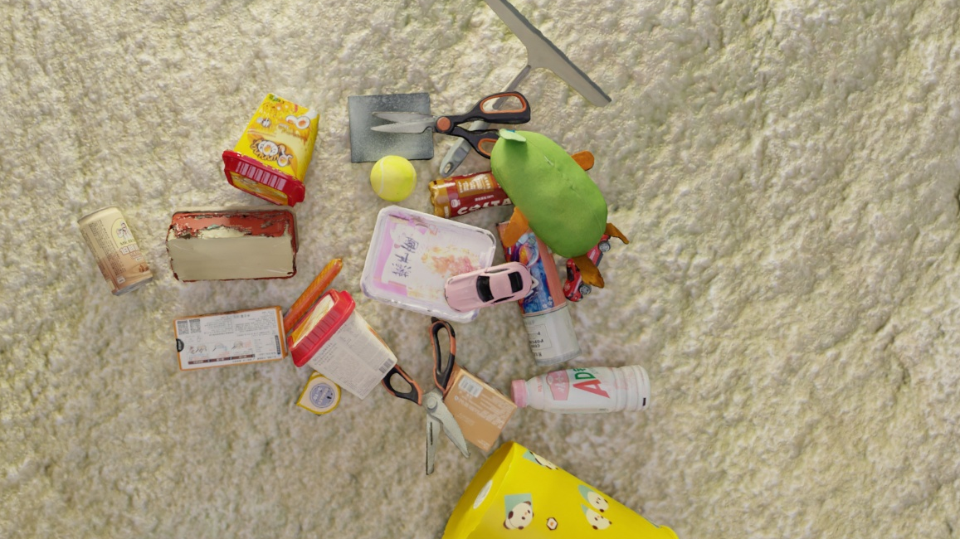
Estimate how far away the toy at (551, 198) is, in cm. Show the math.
Opposite edges: (492, 172), (625, 236)
Physical size ≈ 20.1 cm
Apparent size = √((625 - 492)² + (236 - 172)²) = 148 px
Focal length ≈ 760 px
Depth = focal length · physical size / apparent size = 760 · 20.1 / 148 = 103.2 cm
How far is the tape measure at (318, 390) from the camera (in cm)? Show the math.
Opposite edges: (330, 379), (312, 412)
Physical size ≈ 5.4 cm
Apparent size = √((330 - 312)² + (412 - 379)²) = 38 px
Depth = focal length · physical size / apparent size = 760 · 5.4 / 38 = 108.0 cm
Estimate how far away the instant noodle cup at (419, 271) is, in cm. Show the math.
Opposite edges: (372, 233), (491, 265)
Physical size ≈ 17.6 cm
Apparent size = √((491 - 372)² + (265 - 233)²) = 123 px
Depth = focal length · physical size / apparent size = 760 · 17.6 / 123 = 108.7 cm
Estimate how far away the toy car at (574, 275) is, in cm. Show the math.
Opposite edges: (604, 235), (574, 302)
Physical size ≈ 10.7 cm
Apparent size = √((604 - 574)² + (302 - 235)²) = 73 px
Depth = focal length · physical size / apparent size = 760 · 10.7 / 73 = 111.4 cm
